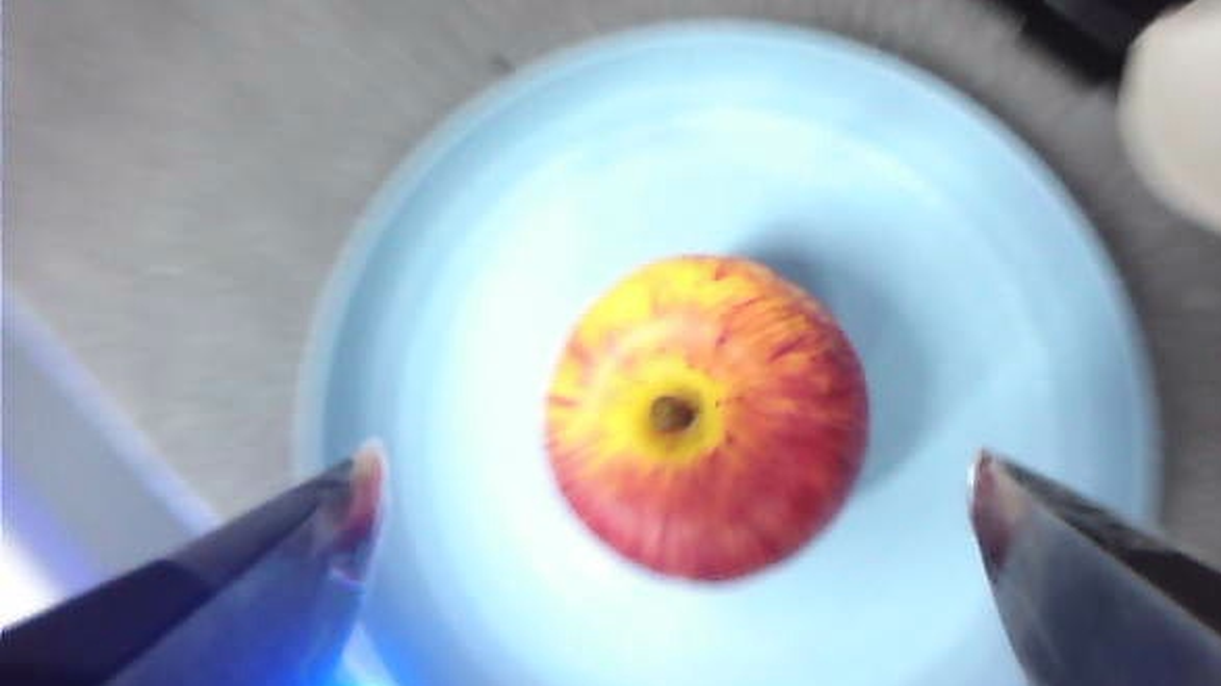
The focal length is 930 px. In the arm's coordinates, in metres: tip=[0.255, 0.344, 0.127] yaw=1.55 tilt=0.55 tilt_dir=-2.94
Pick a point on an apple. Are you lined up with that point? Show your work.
Apple: at (710, 402)
Going straight down, the gripper lands at: (707, 470)
Error right in the image ≈ 0.001 m
Error up in the image ≈ 0.013 m
Image right, in the arm's axes = (cos(yaw), sin(yaw)) = (cos(1.55), sin(1.55)) = (0.021, 1.000)
Image up, in the arm's axes = (-sin(yaw), cos(yaw)) = (-1.000, 0.021)
Move = error right × image right + error up × image up = 0.001 × (0.021, 1.000) + 0.013 × (-1.000, 0.021) = (-0.013, 0.001) m
Target = tip + move = (0.255, 0.344) + (-0.013, 0.001) = (0.242, 0.345) m
Length of the move = √((-0.013)² + 0.001²) = 0.013 m
Lined up (within 0.02 m)? 0.013 < 0.02, so yes
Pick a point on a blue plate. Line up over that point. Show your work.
Blue plate: at (797, 150)
Going straight down, the gripper lands at: (707, 470)
Error right in the image ≈ 0.016 m
Error up in the image ≈ 0.079 m
Image right, in the arm's axes = (cos(yaw), sin(yaw)) = (cos(1.55), sin(1.55)) = (0.021, 1.000)
Image up, in the arm's axes = (-sin(yaw), cos(yaw)) = (-1.000, 0.021)
Move = error right × image right + error up × image up = 0.016 × (0.021, 1.000) + 0.079 × (-1.000, 0.021) = (-0.079, 0.018) m
Target = tip + move = (0.255, 0.344) + (-0.079, 0.018) = (0.176, 0.362) m
Length of the move = √((-0.079)² + 0.018²) = 0.081 m
Lined up already (within 0.02 m)? 0.081 ≥ 0.02, so no
